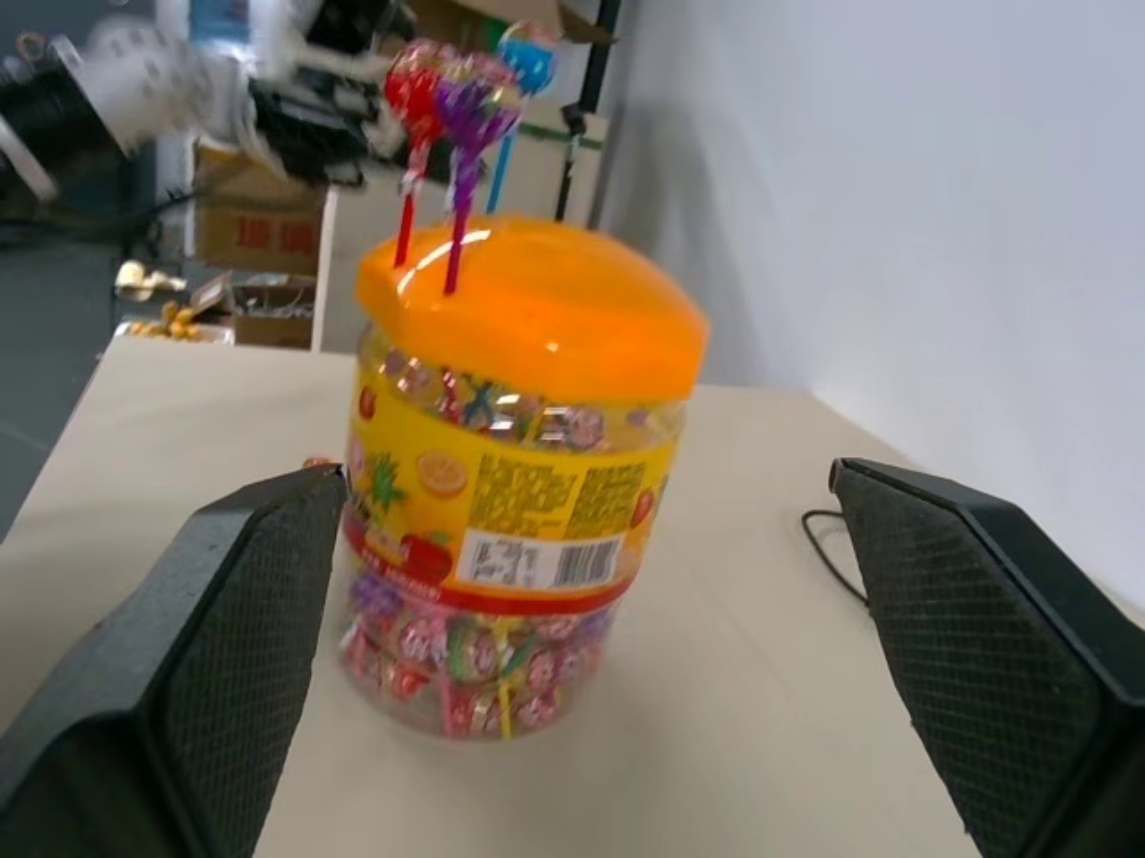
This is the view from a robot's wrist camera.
Estimate how far from the lens the jar at 519,410 is. (in centimeters) 24.4 centimetres
What's the end-to-end length of the orange lid at 559,313 (centimeters)? 13.4 centimetres
Estimate, in the real 3D scene, the distance from the red-pink lollipop at 415,72 to the yellow-red label at 487,526. (in centimeters) 15.4 centimetres
distance from camera to the red-pink lollipop at 415,72 (centimeters)? 22.1 centimetres
Range to the orange lid at 559,313 (centimeters)? 24.1 centimetres
